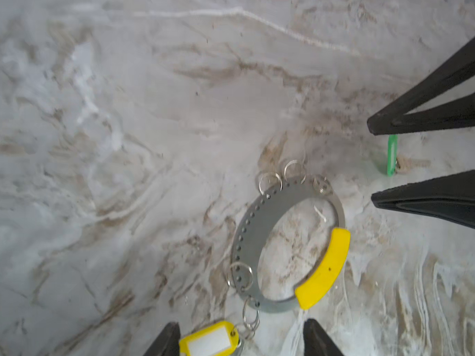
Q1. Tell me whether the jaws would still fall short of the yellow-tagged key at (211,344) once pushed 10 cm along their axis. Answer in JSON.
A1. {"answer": false}

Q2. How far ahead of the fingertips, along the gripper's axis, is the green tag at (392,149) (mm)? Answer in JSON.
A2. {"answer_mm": 178}

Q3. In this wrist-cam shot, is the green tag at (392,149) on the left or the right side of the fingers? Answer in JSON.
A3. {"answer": "right"}

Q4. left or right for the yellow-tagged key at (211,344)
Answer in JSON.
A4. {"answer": "left"}

